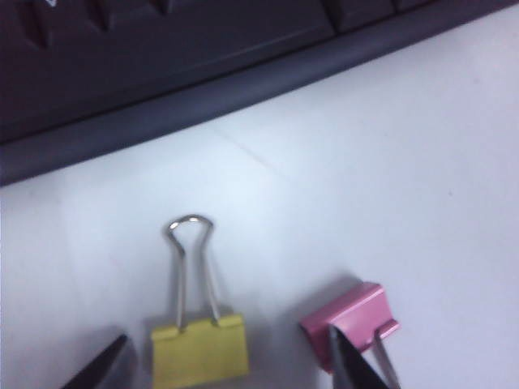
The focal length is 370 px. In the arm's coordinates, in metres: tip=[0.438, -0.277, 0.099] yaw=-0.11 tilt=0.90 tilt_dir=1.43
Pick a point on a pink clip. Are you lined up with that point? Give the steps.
Pink clip: at (361, 312)
Where the gripper would land if lowered straight down: (231, 343)
Gap right in the image ~ 0.035 m
Gap up in the image ~ 0.009 m
Image right, in the arm's axes = (cos(yaw), sin(yaw)) = (cos(-0.11), sin(-0.11)) = (0.994, -0.110)
Image up, in the arm's axes = (-sin(yaw), cos(yaw)) = (0.110, 0.994)
Move = gap right * image right + gap up * image up = 0.035 * (0.994, -0.110) + 0.009 * (0.110, 0.994) = (0.036, 0.005) m
Goal = tip + move = (0.438, -0.277) + (0.036, 0.005) = (0.474, -0.272) m
Distance to move = sqrt(0.036**2 + 0.005**2) = 0.036 m
Lined up (within 0.02 m)? 0.036 >= 0.02, so no
